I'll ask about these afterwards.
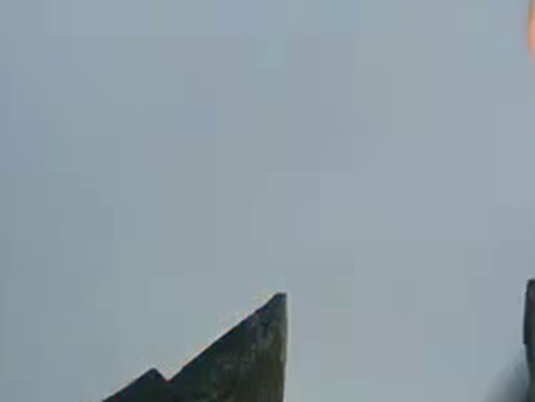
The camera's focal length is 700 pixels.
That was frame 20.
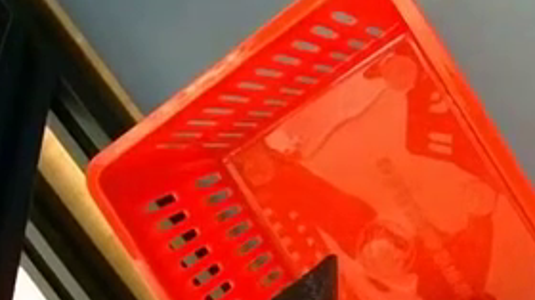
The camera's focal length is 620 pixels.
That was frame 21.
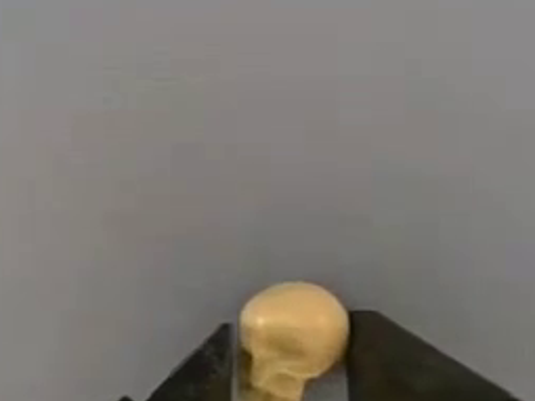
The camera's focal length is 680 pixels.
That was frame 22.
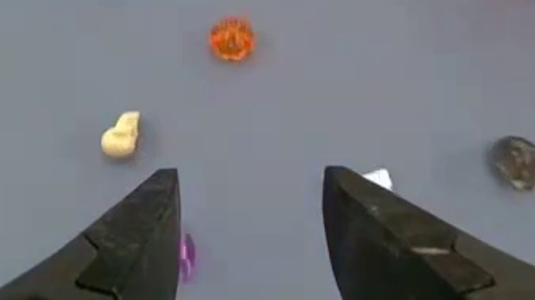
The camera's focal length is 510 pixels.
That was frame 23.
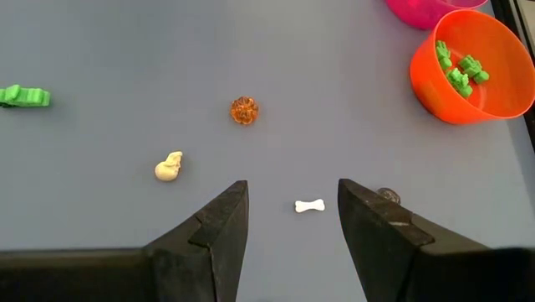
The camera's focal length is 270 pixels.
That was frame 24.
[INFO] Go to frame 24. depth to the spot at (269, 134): 9.3in
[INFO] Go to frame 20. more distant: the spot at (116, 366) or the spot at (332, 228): the spot at (332, 228)
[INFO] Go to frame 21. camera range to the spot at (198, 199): 8.7in
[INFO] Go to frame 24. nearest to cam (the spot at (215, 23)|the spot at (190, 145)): the spot at (190, 145)
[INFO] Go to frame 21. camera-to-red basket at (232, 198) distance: 9.1in
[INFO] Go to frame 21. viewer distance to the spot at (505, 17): 7.6in
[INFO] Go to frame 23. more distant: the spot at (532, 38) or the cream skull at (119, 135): the spot at (532, 38)
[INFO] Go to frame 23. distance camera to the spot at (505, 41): 11.0in
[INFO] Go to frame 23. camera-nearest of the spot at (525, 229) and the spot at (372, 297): the spot at (372, 297)
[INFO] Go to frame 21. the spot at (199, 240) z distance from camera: 8.4in
